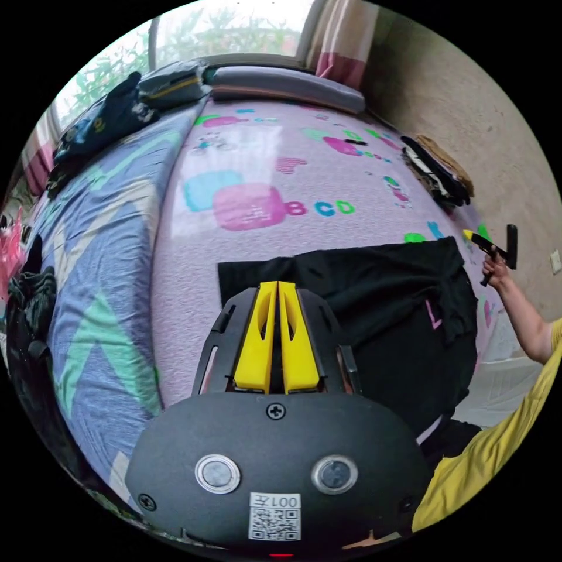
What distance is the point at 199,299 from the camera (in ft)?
0.79

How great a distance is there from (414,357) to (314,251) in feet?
0.95

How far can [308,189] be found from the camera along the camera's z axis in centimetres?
35.2

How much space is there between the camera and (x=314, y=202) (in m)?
0.34

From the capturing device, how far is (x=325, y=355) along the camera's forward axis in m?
0.07

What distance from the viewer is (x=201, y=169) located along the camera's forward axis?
329 millimetres

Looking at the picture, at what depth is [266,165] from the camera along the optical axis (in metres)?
0.36

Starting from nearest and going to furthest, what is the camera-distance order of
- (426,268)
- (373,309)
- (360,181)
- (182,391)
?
(182,391)
(373,309)
(426,268)
(360,181)

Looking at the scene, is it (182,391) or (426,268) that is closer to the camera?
(182,391)

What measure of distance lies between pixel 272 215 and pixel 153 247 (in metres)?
0.24

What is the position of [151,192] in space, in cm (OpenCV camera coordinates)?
(-26.9, -18.9, 23.5)

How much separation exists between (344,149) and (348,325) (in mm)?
623

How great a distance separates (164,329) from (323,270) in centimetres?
28.4

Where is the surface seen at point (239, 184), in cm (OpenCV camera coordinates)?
(-10.4, -23.3, 32.8)

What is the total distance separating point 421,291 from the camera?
0.965 feet

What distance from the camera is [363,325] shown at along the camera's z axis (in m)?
0.25

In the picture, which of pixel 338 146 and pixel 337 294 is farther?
pixel 338 146

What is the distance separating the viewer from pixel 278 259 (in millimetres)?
273

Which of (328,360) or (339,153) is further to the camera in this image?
(339,153)

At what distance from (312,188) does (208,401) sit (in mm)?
429

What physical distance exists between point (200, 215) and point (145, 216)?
0.360 ft

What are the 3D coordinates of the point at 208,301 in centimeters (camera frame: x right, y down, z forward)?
(-12.1, 2.4, 24.3)

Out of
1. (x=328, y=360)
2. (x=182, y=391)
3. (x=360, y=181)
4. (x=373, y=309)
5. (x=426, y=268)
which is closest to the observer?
(x=328, y=360)
